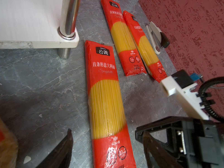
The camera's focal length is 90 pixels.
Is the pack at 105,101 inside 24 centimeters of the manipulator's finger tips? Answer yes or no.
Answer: Yes.
